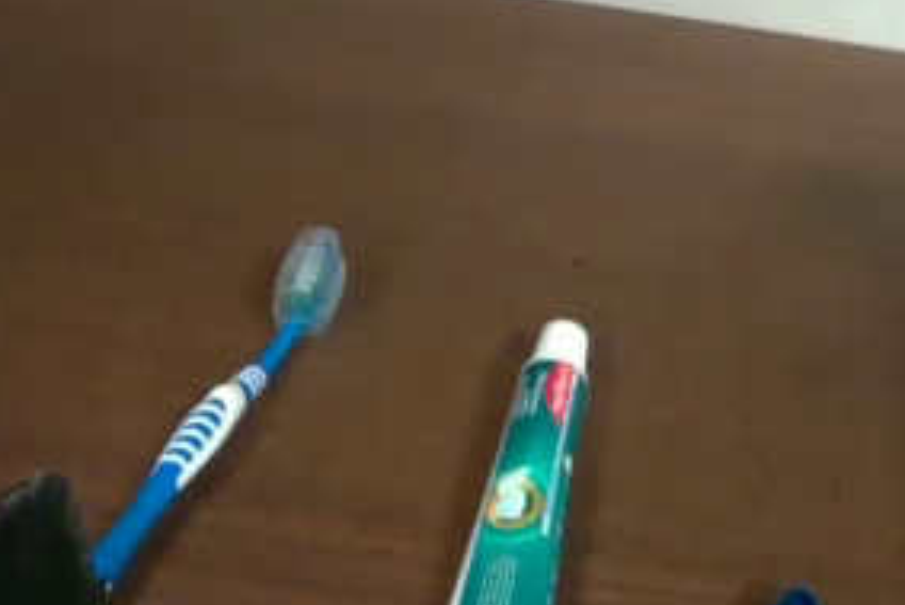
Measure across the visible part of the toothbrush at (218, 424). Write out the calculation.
Physical size ≈ 12.9 cm
Endpoints: (111, 591), (337, 242)
Apparent size = √((337 - 111)² + (591 - 242)²) = 416 px
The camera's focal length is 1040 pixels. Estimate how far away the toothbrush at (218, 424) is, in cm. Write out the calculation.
Depth = focal length × physical size / apparent size = 1040 × 12.9 / 416 = 32.2 cm
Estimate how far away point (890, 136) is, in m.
0.530
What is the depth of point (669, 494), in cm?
31.4
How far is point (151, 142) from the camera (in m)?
0.443
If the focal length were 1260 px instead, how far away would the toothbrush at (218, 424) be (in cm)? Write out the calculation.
Depth = focal length × physical size / apparent size = 1260 × 12.9 / 416 = 39.1 cm
